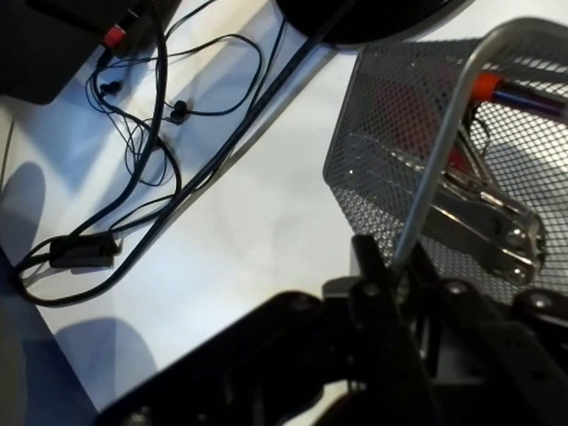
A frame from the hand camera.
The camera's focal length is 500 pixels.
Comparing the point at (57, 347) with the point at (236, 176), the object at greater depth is the point at (57, 347).
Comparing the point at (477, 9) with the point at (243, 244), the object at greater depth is the point at (243, 244).
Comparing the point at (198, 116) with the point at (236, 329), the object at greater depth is the point at (198, 116).
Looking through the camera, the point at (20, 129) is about sixty-two centimetres away.
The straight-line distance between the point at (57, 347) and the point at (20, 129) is twenty-seven centimetres.
